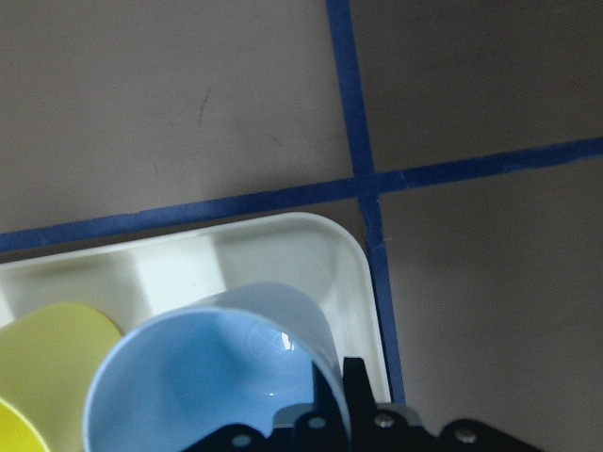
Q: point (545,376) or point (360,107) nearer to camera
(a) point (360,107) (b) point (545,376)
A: a
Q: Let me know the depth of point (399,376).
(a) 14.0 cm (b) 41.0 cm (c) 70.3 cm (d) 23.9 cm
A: d
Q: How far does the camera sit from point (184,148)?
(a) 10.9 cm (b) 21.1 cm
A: b
